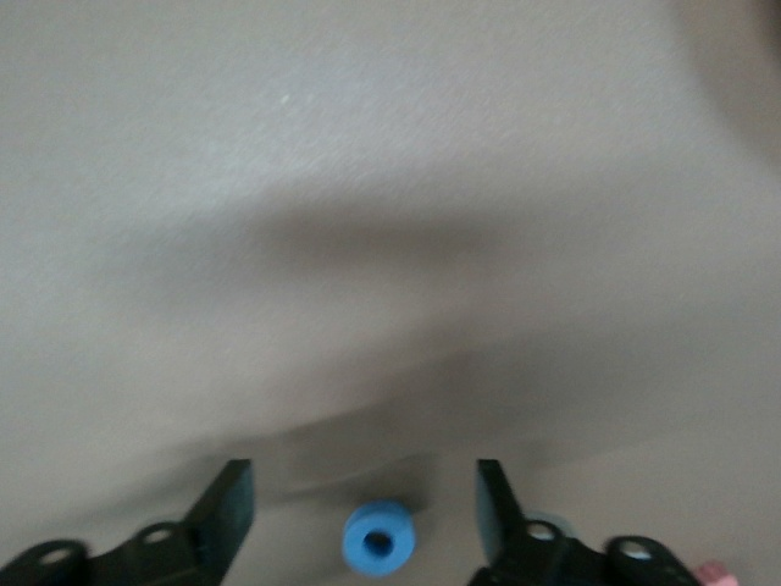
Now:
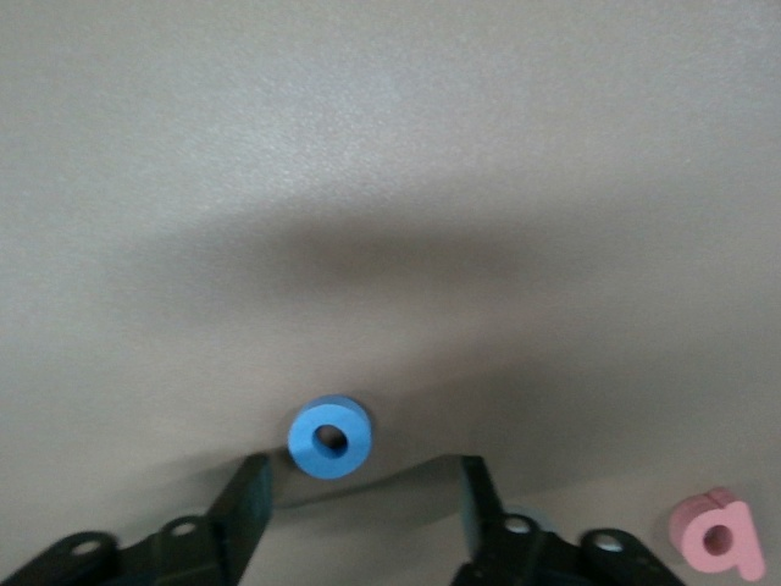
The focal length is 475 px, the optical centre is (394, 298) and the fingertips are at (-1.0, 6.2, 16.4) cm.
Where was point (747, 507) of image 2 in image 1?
[736, 580]
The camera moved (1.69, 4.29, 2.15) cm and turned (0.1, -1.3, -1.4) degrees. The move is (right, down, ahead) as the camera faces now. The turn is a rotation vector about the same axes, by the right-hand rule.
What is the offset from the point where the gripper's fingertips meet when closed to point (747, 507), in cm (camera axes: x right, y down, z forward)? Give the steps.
Same point in image 1: (736, 580)
Lens distortion: small
Corrected for the turn = (736, 580) rotated by (-0.1, 1.3, 1.4) degrees = (746, 594)
Shift in y = 594 − 507 = 87 px
Pixels from centre = 594 − 298 = 296 px
Depth = (focal length × move down − pixels from centre × move ahead) / shift = (475 × 4.29 − 296 × 2.15) / 87 = (2037.75 − 636.4) / 87 = 1401.35 / 87 = 16.1 cm
Right of the camera ≈ 12.1 cm
Down from the camera ≈ 7.2 cm
Offset = (right, down, depth) − fingertips = (12.1, 7.2, 16.1) − (-1.0, 6.2, 16.4) = (13.1, 1.0, -0.3) cm
Between the fingers? no
